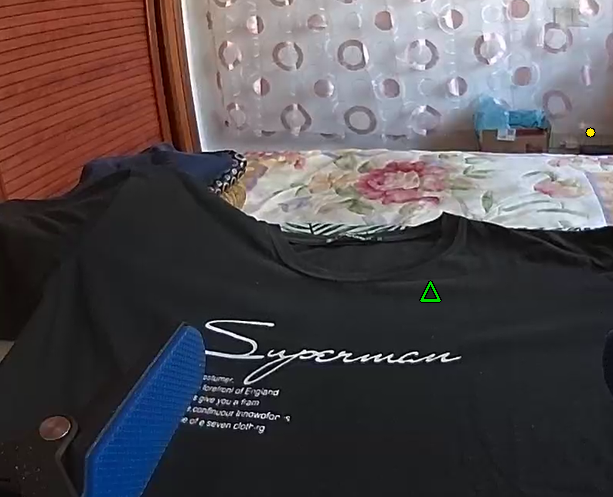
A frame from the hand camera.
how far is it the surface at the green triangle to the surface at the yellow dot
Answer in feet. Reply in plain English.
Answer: My estimate is 6.2ft.
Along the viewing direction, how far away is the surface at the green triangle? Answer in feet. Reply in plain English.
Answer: The surface at the green triangle sits about 1.2ft away.
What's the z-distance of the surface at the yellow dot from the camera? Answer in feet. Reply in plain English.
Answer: Close to 5.9ft.
